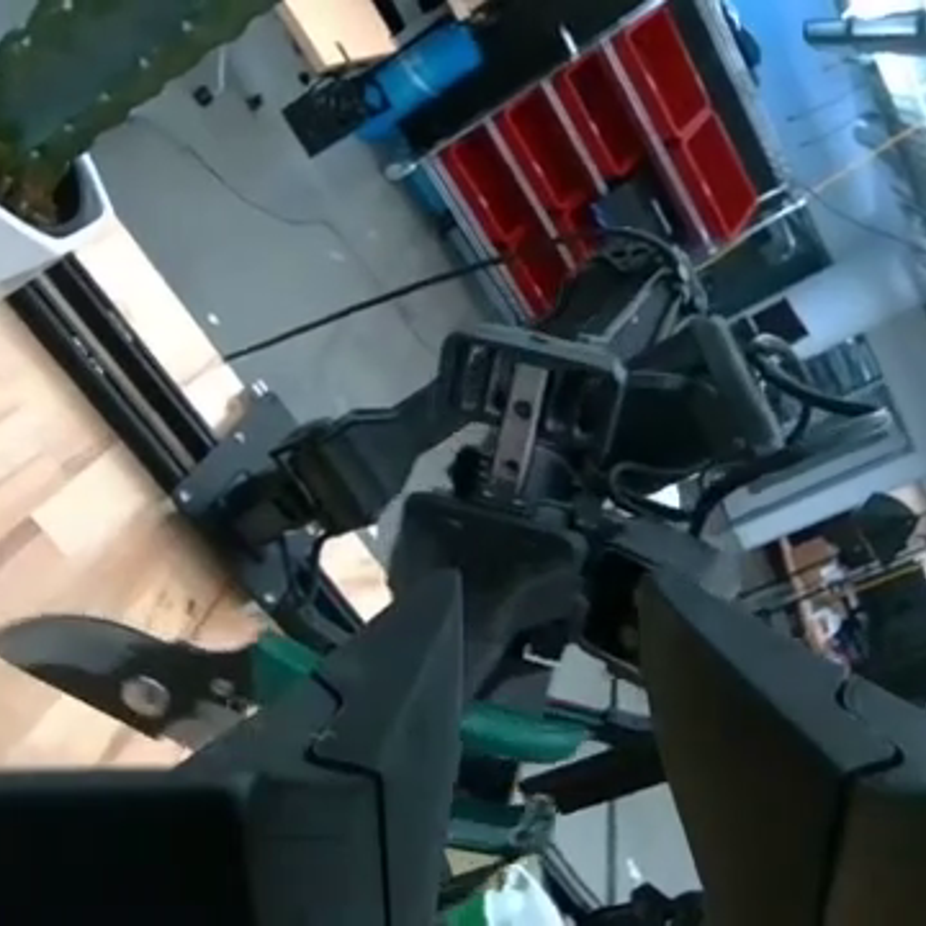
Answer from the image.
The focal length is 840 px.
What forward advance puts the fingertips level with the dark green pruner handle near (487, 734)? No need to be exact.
Roughly 10 cm.
